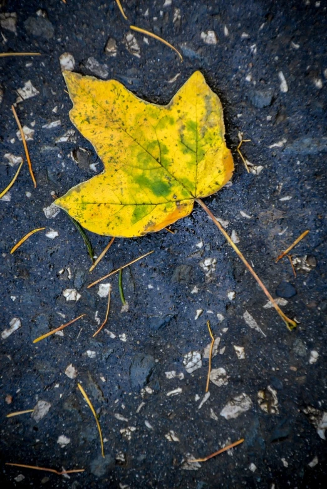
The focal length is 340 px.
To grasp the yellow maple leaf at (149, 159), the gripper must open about 7.1 cm.
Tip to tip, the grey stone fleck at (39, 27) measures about 1.2 cm.
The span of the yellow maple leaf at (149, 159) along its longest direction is 12.9 cm.
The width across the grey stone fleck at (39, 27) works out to 0.8 cm.
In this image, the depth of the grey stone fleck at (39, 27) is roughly 13.5 cm.
